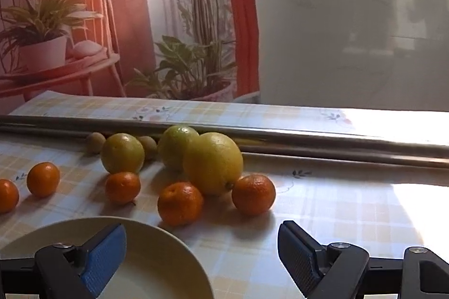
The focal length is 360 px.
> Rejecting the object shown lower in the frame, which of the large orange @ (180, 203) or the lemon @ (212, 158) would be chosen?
the lemon
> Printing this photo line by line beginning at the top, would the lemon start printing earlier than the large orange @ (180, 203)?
yes
